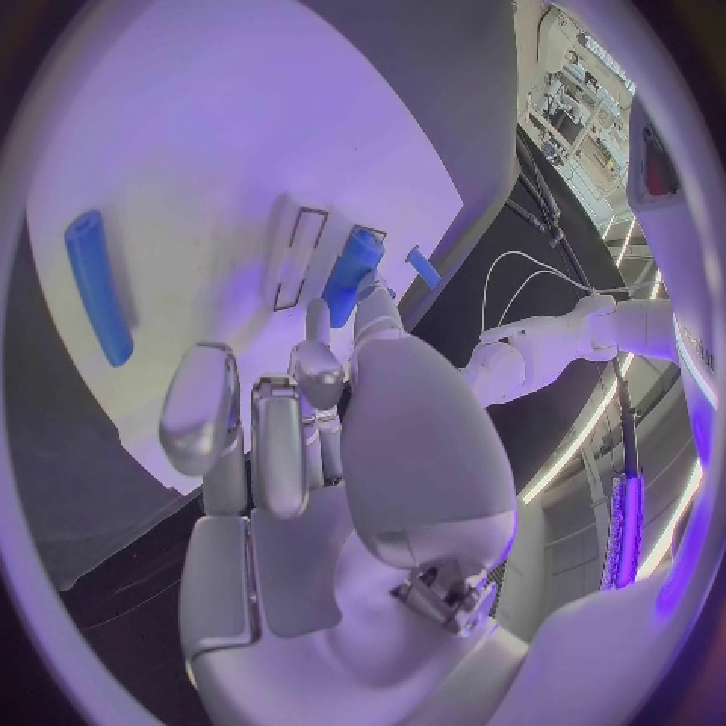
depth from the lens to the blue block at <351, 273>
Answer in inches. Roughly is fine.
The blue block at <351, 273> appears at a camera distance of 5 inches.

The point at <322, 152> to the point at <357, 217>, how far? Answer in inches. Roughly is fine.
The vector from the point at <322, 152> to the point at <357, 217> has a length of 2 inches.

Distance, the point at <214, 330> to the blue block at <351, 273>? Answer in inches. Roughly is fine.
The point at <214, 330> and the blue block at <351, 273> sit about 3 inches from each other.

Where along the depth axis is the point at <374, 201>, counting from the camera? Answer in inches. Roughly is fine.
The point at <374, 201> lies at roughly 5 inches from the camera.

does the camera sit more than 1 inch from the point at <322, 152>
Yes.

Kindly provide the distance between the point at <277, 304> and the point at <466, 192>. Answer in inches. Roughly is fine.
Measured in 3D, the distance from the point at <277, 304> to the point at <466, 192> is 11 inches.

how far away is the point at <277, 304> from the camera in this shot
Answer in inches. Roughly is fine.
From the lens, the point at <277, 304> is about 5 inches away.

